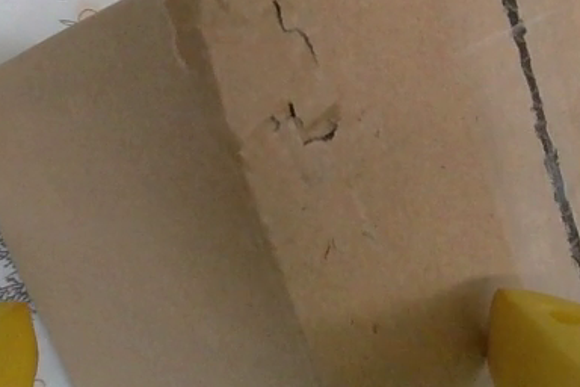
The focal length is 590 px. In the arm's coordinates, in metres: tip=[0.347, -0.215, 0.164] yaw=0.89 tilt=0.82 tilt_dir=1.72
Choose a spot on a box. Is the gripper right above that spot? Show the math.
Box: pixel (268, 180)
Where the gripper would land: (256, 325)
Offset right in the picture ~ -0.012 m (measured in the arm's xy plane; from this camera angle, the point appears right of the landing spot)
Offset up in the picture ~ 0.023 m
Picture right, in the arm's axes = (cos(yaw), sin(yaw)) = (cos(0.89), sin(0.89)) = (0.629, 0.777)
Picture up, in the arm's axes = (-sin(yaw), cos(yaw)) = (-0.777, 0.629)
Move = offset right * picture right + offset up * picture up = -0.012 * (0.629, 0.777) + 0.023 * (-0.777, 0.629) = (-0.025, 0.005) m
New position = tip + move = (0.347, -0.215) + (-0.025, 0.005) = (0.322, -0.210) m
Distance to move = sqrt((-0.025)**2 + 0.005**2) = 0.025 m
Lined up (within 0.02 m)? 0.025 >= 0.02, so no
